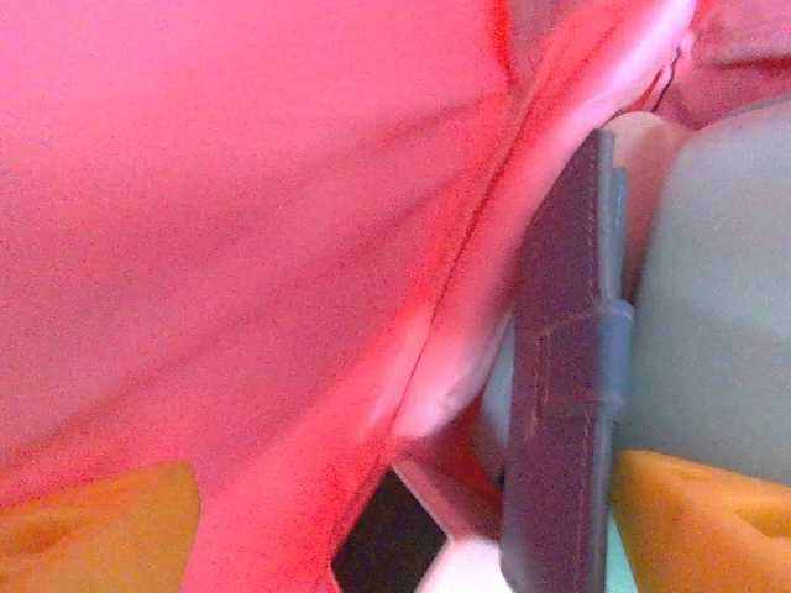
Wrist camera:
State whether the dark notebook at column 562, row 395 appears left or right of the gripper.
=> right
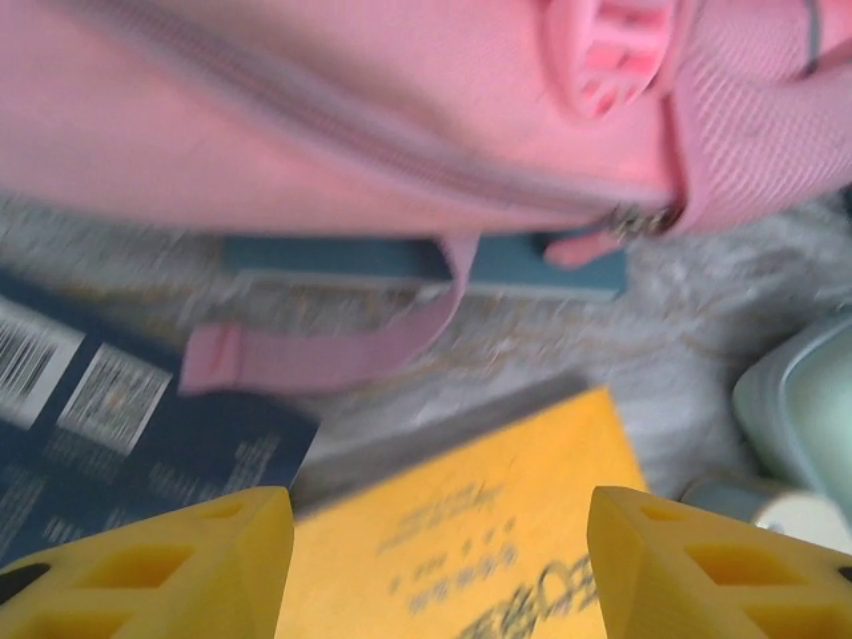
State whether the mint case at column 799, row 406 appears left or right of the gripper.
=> right
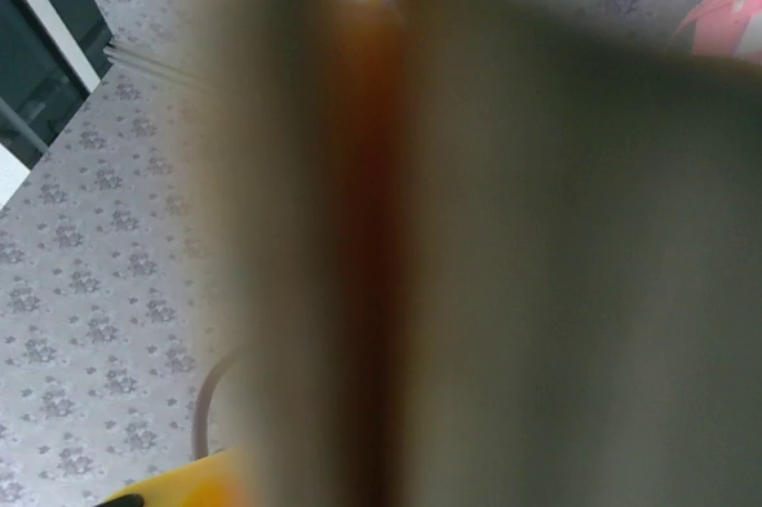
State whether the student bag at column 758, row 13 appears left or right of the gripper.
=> right
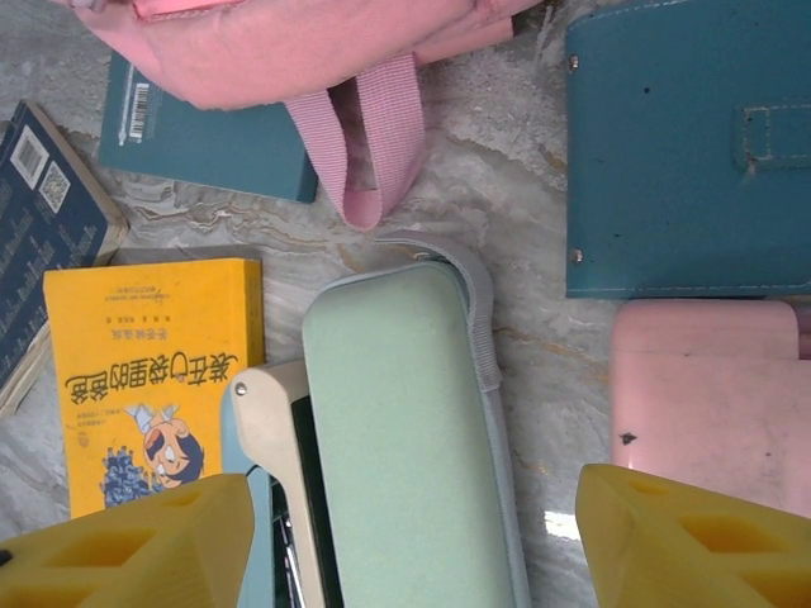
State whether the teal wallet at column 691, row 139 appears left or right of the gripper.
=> right
